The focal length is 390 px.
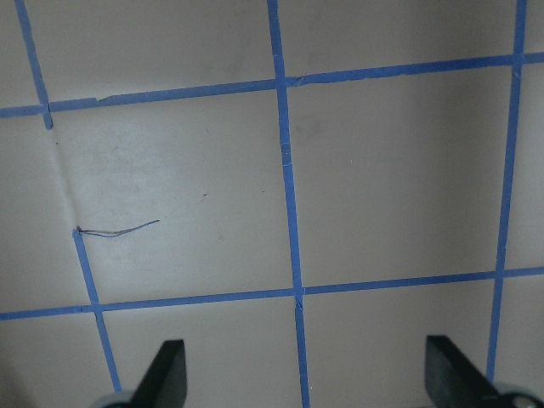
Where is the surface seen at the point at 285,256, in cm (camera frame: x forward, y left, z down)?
(46.1, -1.0, 6.4)

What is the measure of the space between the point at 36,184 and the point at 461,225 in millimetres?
480

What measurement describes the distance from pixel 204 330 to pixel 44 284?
19.9 centimetres

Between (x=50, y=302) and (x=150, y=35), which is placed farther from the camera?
(x=50, y=302)

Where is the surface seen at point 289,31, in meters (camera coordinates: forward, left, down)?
(0.387, -0.012, -0.168)

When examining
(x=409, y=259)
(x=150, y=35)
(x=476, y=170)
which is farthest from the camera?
(x=409, y=259)

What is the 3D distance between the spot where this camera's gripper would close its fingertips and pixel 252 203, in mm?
290

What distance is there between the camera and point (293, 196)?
1.439ft

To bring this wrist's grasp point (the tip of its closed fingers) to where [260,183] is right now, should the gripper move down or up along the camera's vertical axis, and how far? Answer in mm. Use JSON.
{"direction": "up", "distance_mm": 80}

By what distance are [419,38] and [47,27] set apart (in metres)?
0.368

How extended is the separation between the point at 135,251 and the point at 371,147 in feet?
0.961

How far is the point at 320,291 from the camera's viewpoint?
475 millimetres

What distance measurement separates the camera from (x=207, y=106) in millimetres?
409

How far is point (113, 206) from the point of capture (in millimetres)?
441

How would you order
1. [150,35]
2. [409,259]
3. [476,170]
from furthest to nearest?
[409,259] → [476,170] → [150,35]

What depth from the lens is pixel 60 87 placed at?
1.320 ft

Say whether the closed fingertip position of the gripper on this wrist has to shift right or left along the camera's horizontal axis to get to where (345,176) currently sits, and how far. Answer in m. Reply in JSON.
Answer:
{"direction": "right", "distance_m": 0.064}

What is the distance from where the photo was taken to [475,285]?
0.473 m

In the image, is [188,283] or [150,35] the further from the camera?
[188,283]

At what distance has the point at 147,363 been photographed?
0.506 m

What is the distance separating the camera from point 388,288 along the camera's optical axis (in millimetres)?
474

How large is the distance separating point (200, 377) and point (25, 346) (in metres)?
0.226

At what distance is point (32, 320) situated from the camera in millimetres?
486

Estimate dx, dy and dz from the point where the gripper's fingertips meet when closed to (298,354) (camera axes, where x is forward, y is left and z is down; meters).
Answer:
(0.342, -0.017, 0.135)

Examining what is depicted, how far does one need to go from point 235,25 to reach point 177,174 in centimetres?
16.6

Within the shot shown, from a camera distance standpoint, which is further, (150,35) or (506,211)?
(506,211)

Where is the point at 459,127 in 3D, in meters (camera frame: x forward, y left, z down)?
(0.416, -0.193, -0.078)
